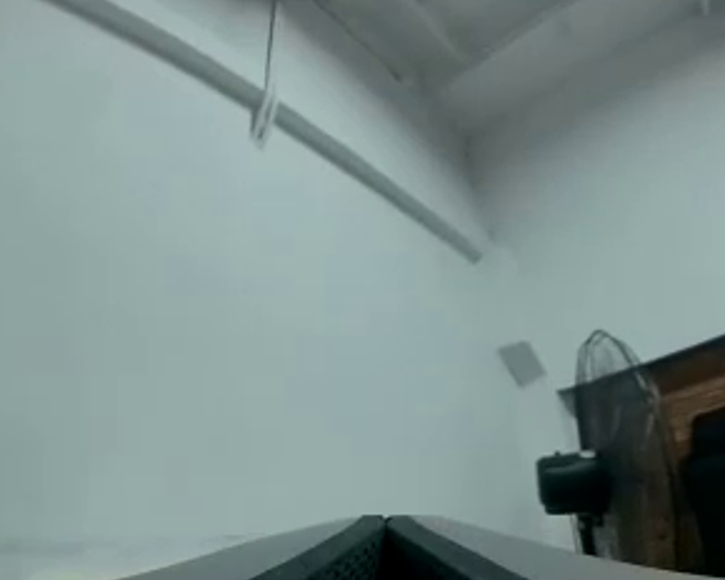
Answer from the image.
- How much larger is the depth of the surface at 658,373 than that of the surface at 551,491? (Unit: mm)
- Something like 490 mm.
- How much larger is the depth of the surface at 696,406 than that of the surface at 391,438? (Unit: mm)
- Something like 276 mm.
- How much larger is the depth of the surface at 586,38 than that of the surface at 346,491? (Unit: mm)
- Something like 966 mm.
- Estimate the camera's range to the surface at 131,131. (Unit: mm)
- Somewhere near 691 mm.
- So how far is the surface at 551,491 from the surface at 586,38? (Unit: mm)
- That's roughly 2216 mm.
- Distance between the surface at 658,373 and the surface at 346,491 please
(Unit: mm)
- Roughly 1365 mm.
